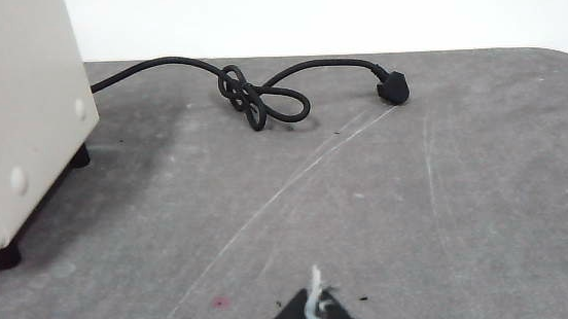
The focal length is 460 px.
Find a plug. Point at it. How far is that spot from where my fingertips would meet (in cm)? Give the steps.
Where the fingertips would meet: at (314, 300), depth ≈ 13.4 cm
Plug: at (394, 86), depth ≈ 53.5 cm
Ahead = object depth - fingertip depth = 53.5 - 13.4 = 40.1 cm
Right of the fingertips ≈ 9.2 cm
Down from the fingertips ≈ -16.8 cm
Straight-line distance = sqrt(ahead^2 + right^2 + down^2) = sqrt(40.1^2 + 9.2^2 + (-16.8)^2) = 44.4 cm
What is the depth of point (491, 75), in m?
0.62
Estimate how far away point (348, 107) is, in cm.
54.4
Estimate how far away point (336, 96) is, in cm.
57.5
